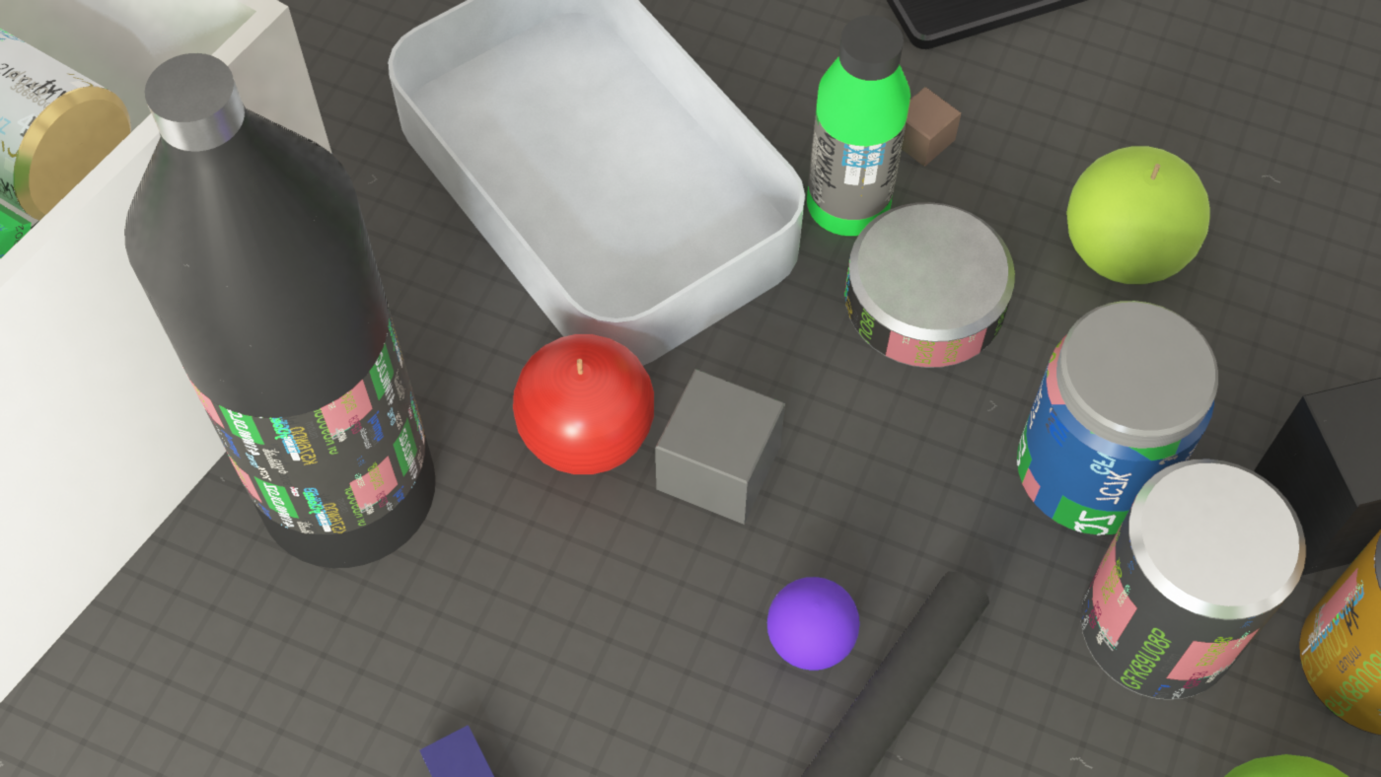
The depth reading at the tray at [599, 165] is 94 cm.
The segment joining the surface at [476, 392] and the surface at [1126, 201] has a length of 34 cm.
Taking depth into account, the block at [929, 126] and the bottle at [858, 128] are 10 cm apart.
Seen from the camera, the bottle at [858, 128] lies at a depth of 85 cm.
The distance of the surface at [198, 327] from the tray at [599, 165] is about 35 cm.
